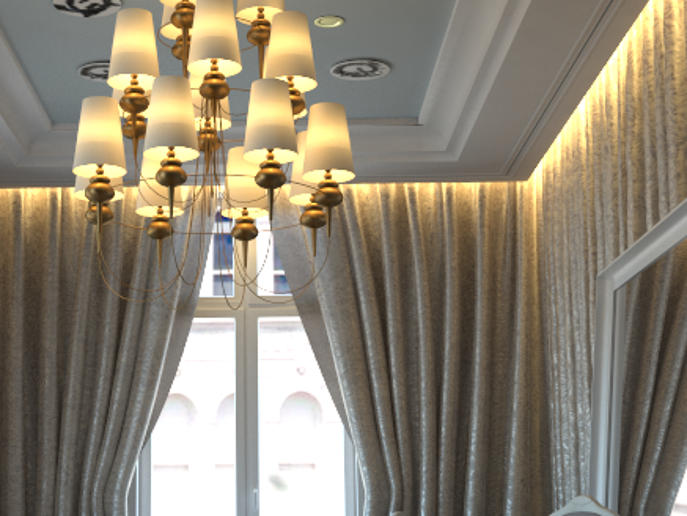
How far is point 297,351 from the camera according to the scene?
61.2 ft

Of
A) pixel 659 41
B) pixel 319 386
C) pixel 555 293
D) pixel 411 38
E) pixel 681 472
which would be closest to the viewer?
pixel 681 472

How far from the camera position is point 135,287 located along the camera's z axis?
1176cm

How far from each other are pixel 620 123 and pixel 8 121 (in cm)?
446

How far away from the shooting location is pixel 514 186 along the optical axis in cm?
1225

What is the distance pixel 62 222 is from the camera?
12038mm

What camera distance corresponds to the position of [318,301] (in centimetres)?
1202

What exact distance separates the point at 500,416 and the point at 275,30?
19.1 feet

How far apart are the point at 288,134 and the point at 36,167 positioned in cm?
536

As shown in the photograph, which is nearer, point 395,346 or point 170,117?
point 170,117

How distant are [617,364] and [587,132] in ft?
7.98

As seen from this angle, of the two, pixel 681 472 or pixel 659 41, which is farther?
pixel 659 41

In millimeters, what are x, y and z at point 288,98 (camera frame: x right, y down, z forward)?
(-258, -739, 6512)

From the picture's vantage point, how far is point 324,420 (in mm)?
18497

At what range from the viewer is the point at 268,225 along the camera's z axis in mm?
18998

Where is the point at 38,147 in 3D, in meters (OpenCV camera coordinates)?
(-2.47, -0.90, 11.20)

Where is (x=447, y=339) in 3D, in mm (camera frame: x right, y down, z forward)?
(866, 682, 11785)

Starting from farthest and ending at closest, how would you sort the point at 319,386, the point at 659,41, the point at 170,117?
1. the point at 319,386
2. the point at 659,41
3. the point at 170,117

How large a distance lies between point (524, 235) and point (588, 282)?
68.8 inches

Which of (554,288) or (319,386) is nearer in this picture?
(554,288)

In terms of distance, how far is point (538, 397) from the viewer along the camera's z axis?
11962 mm

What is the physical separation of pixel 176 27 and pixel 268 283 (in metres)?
12.0

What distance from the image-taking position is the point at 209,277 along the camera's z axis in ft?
61.7
